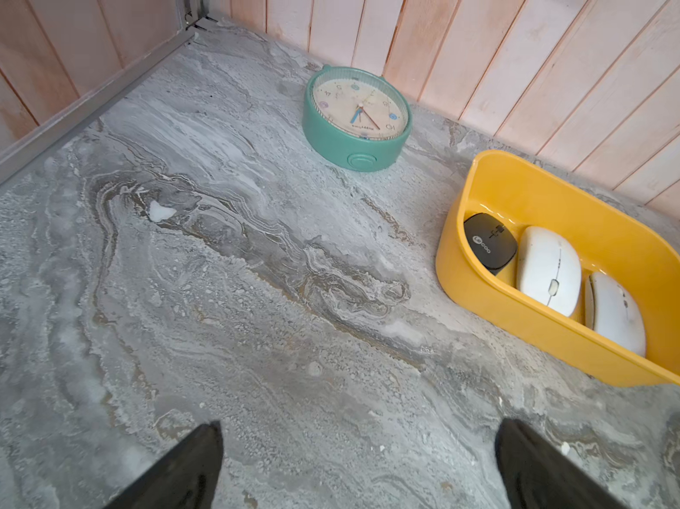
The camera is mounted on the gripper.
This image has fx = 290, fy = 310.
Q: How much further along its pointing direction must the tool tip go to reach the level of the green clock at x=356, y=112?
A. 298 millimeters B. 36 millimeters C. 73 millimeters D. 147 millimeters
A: A
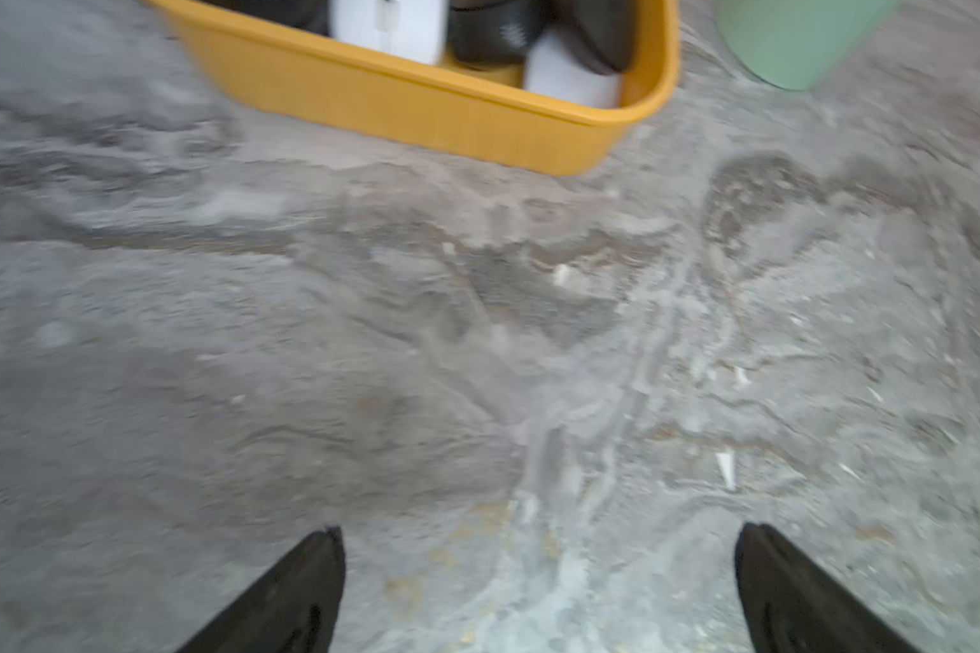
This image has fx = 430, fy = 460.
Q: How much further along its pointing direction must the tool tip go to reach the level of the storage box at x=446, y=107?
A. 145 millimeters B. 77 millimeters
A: A
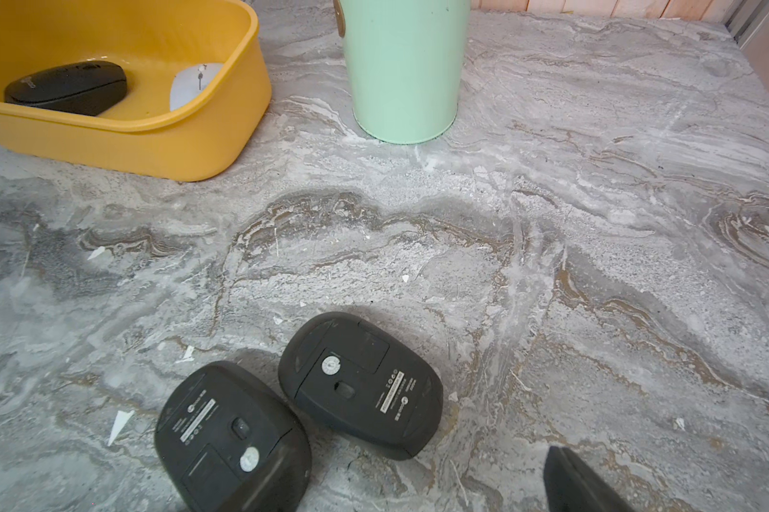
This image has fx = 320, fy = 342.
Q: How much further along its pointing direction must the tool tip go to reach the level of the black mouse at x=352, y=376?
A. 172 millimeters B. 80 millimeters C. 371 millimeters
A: B
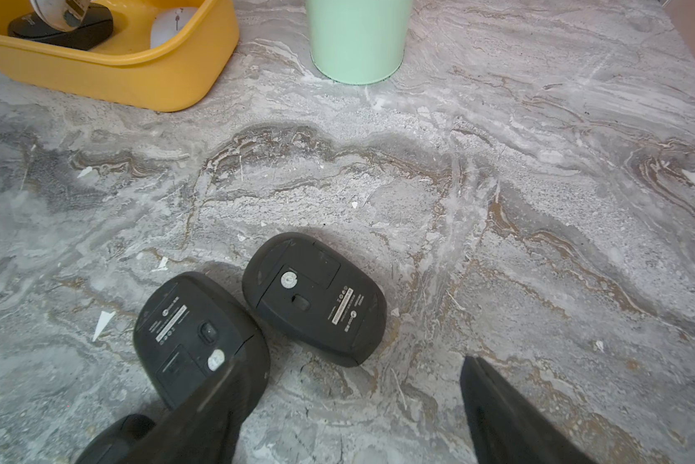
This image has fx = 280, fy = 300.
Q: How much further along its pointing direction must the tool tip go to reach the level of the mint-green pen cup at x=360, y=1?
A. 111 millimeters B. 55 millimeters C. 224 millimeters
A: C
